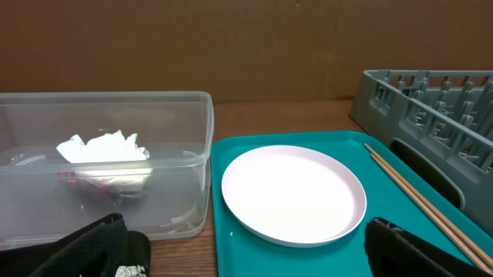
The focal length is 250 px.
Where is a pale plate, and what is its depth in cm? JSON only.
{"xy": [295, 196], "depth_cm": 33.7}
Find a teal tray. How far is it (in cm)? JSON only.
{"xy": [250, 257], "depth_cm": 26.3}
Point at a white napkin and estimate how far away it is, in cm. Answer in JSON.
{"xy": [106, 148], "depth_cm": 32.6}
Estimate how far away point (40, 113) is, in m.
0.361
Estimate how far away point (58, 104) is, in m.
0.359
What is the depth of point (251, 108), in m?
0.590
